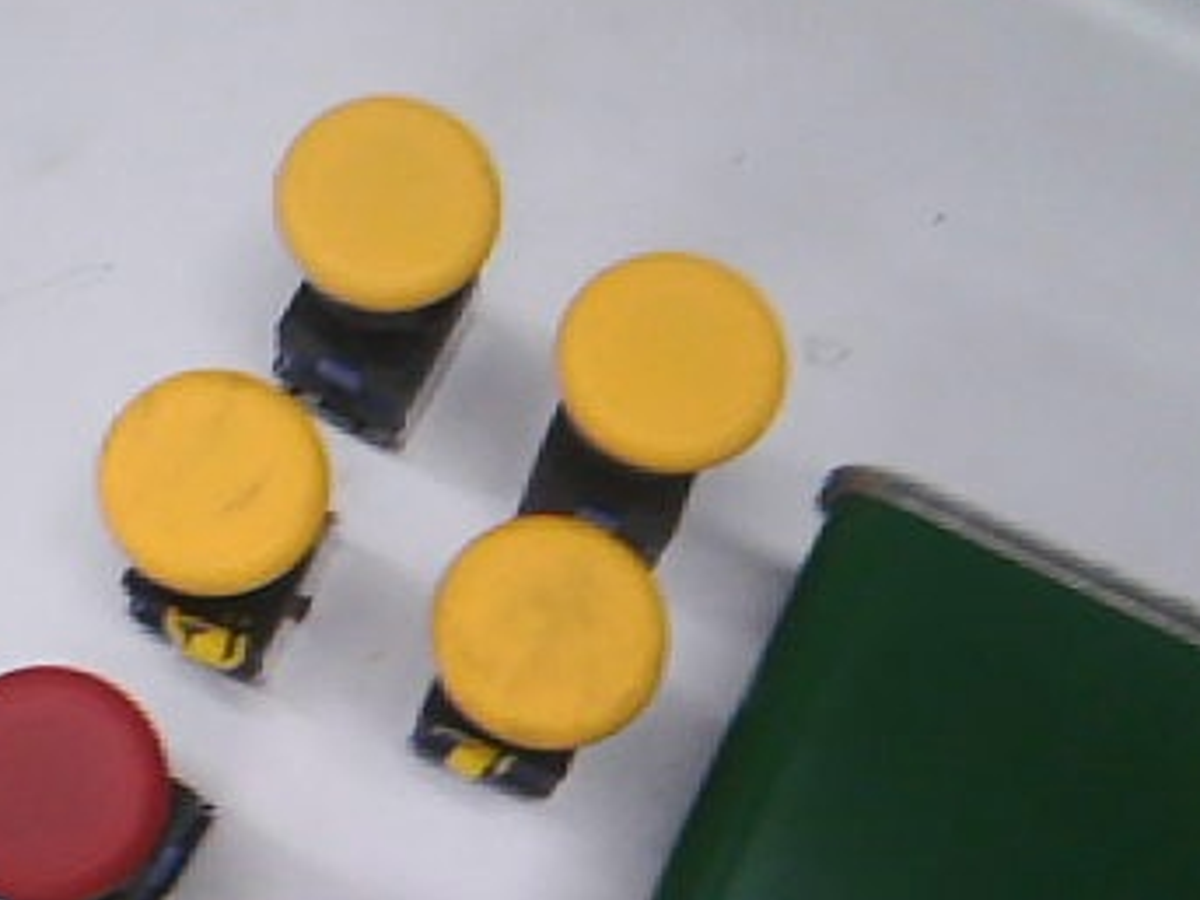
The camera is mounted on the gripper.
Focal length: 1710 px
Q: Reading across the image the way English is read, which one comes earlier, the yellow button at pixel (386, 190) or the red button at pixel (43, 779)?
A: the red button
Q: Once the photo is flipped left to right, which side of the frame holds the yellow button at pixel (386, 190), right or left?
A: right
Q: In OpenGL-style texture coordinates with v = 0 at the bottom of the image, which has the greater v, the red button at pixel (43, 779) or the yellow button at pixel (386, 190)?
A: the yellow button
